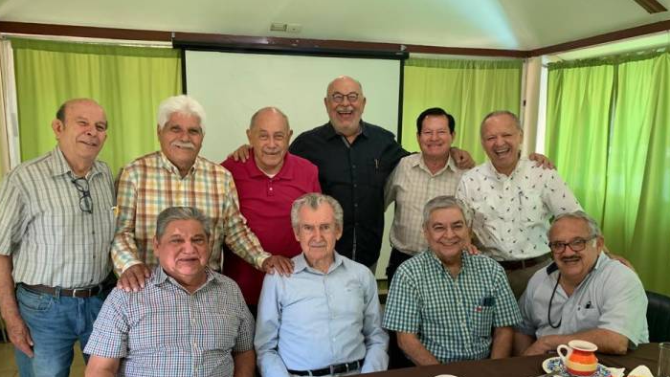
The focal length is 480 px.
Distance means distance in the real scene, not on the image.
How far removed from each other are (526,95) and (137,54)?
387 centimetres

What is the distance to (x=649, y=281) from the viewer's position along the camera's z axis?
371 centimetres

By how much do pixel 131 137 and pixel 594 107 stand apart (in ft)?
13.6

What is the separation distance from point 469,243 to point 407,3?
3.04 metres

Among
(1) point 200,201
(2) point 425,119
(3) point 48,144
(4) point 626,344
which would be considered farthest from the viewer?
(3) point 48,144

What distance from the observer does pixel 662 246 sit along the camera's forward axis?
11.9ft

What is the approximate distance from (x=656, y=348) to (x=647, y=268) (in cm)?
225

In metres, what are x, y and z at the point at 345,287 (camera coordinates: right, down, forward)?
(0.04, 0.42, 2.05)

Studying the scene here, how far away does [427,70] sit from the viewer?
4.87 metres

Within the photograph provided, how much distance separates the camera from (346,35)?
4606 mm

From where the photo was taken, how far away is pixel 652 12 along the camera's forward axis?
3.58m

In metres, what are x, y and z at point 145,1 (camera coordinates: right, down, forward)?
(-1.60, -1.58, 4.02)

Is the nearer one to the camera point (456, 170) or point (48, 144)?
point (456, 170)

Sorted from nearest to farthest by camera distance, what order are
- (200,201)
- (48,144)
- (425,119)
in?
1. (200,201)
2. (425,119)
3. (48,144)

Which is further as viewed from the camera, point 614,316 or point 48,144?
point 48,144

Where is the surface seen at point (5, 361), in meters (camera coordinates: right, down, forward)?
(-2.47, 1.29, 3.54)

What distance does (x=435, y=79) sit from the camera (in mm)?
4896

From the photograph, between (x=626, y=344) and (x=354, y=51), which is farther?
(x=354, y=51)

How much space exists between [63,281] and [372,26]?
357cm

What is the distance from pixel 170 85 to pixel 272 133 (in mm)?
2367

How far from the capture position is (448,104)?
16.3 feet

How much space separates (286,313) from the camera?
2.00 m

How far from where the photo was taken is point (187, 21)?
166 inches
